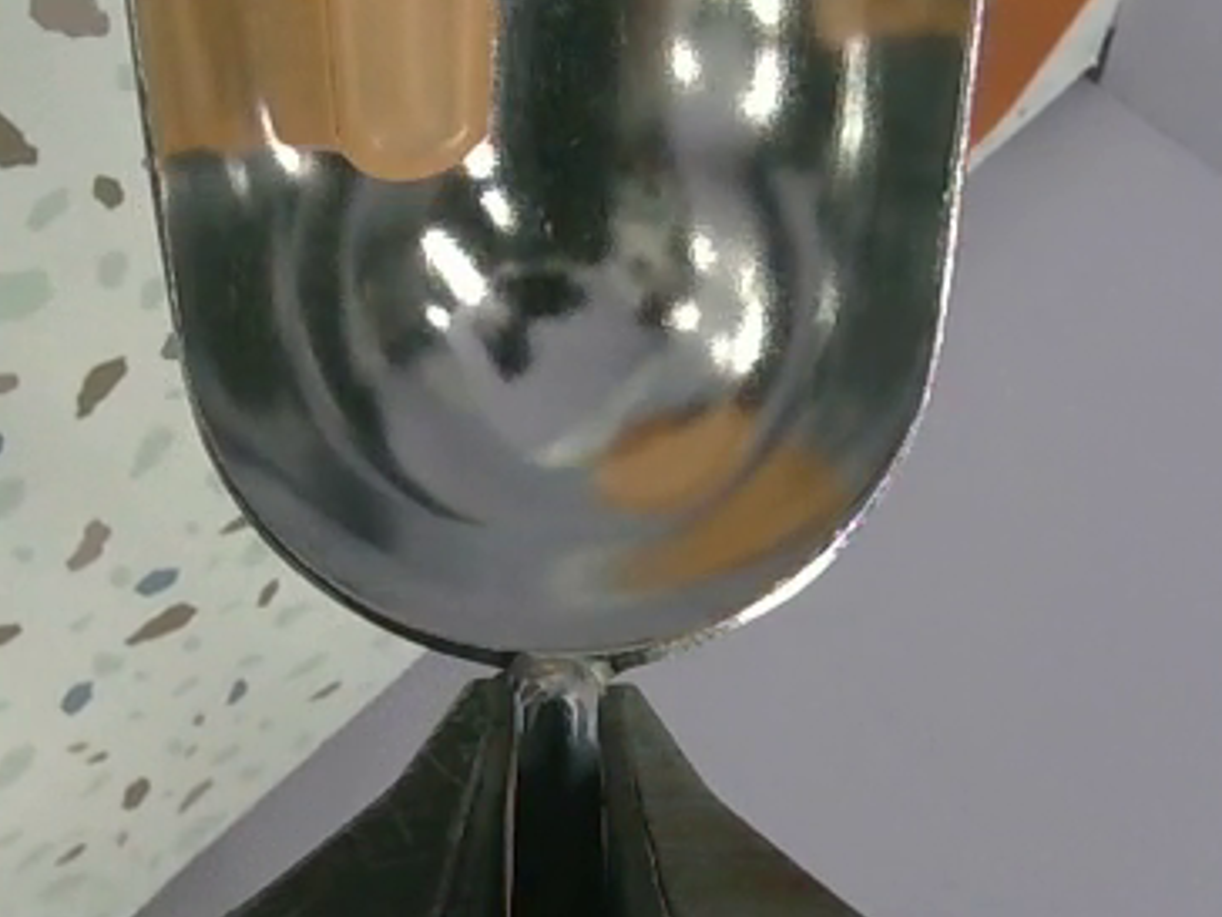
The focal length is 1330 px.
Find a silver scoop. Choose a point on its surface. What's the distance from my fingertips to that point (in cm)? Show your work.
Where the fingertips would meet: pixel (554, 701), depth ~ 14.9 cm
Silver scoop: pixel (565, 394), depth ~ 11.5 cm
Forward = object depth - fingertip depth = 11.5 - 14.9 = -3.4 cm
Right of the fingertips ~ 0.1 cm
Down from the fingertips ~ -3.1 cm
Distance = sqrt(forward**2 + right**2 + down**2) = sqrt((-3.4)**2 + 0.1**2 + (-3.1)**2) = 4.6 cm
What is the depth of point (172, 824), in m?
0.558
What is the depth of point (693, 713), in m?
0.656
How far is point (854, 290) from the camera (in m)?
0.113
